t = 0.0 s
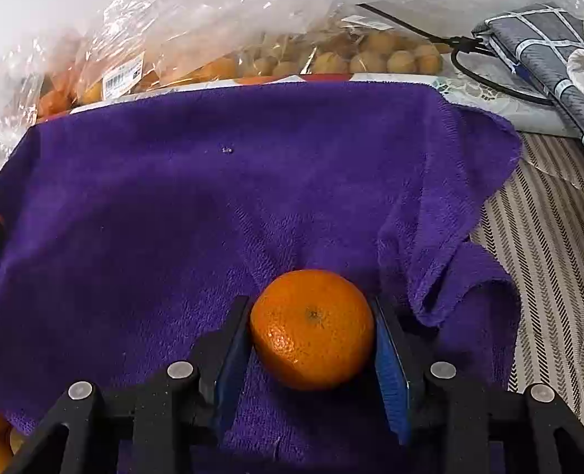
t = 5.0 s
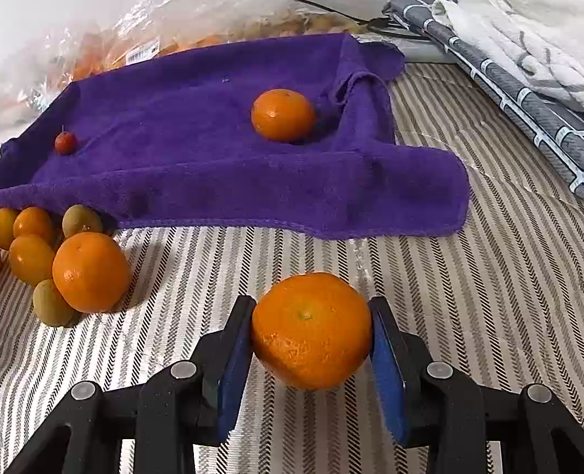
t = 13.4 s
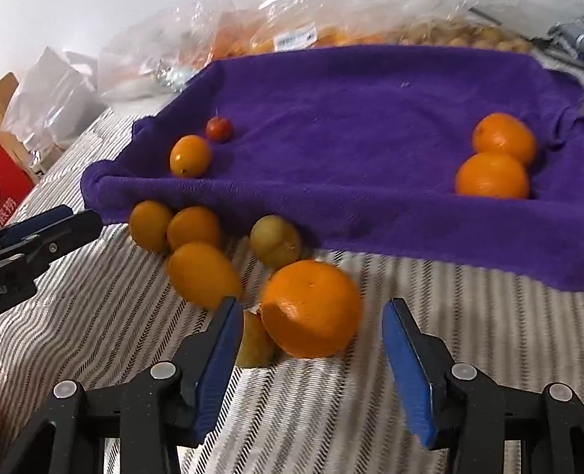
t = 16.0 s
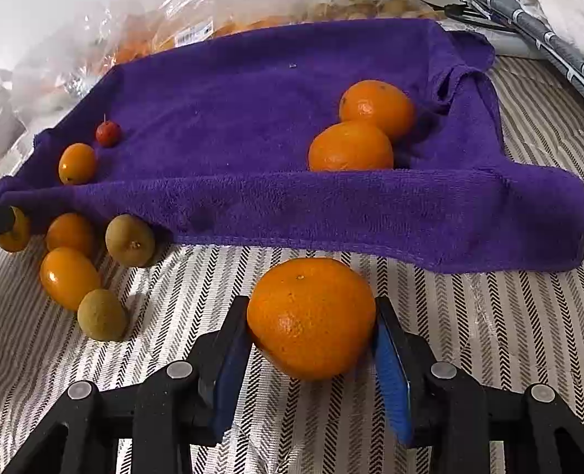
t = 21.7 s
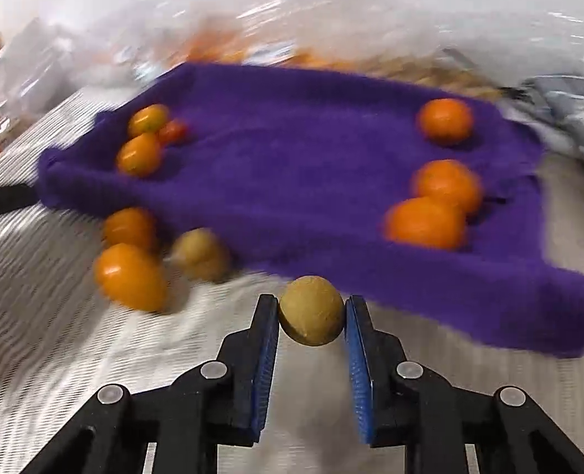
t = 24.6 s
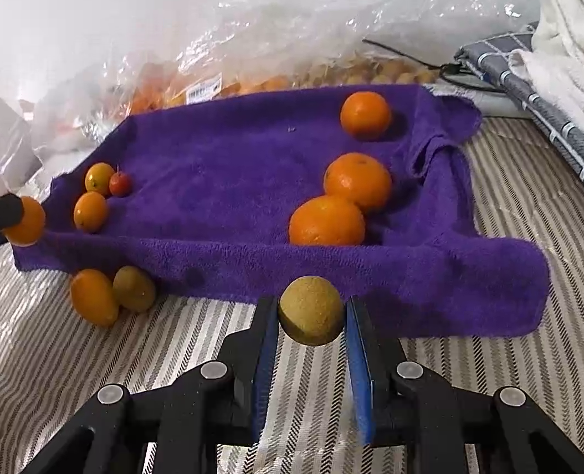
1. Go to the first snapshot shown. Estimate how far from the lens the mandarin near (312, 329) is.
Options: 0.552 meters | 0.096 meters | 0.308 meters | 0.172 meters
0.096 meters
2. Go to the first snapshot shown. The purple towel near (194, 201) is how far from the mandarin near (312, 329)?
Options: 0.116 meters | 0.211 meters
0.116 meters
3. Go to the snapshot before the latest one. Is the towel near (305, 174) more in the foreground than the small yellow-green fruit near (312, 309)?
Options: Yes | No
No
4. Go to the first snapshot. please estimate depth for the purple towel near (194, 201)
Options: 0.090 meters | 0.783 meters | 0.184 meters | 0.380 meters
0.184 meters
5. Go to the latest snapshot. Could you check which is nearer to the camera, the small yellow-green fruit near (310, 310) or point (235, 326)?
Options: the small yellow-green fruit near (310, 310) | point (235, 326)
the small yellow-green fruit near (310, 310)
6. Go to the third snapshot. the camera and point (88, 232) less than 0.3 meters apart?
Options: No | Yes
Yes
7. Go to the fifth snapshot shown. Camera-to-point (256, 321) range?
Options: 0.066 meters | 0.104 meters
0.104 meters
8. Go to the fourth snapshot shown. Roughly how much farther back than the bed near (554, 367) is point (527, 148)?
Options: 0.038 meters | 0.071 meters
0.071 meters
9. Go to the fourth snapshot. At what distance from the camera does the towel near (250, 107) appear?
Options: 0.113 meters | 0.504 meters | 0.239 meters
0.239 meters
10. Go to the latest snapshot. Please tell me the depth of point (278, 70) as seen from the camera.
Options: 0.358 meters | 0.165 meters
0.358 meters
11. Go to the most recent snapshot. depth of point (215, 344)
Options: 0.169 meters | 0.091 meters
0.169 meters
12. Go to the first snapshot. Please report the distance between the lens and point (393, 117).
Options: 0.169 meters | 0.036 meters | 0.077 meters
0.169 meters
